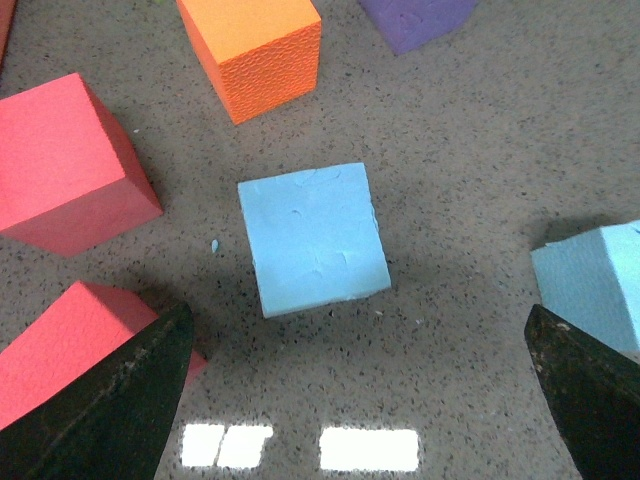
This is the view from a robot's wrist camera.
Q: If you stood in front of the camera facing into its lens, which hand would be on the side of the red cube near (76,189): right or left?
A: Right
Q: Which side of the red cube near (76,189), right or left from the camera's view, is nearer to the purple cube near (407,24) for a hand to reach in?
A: Right
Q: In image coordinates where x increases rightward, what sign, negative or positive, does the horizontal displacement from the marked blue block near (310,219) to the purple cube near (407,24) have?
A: Positive
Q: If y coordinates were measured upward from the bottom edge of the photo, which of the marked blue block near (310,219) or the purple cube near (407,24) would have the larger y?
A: The purple cube
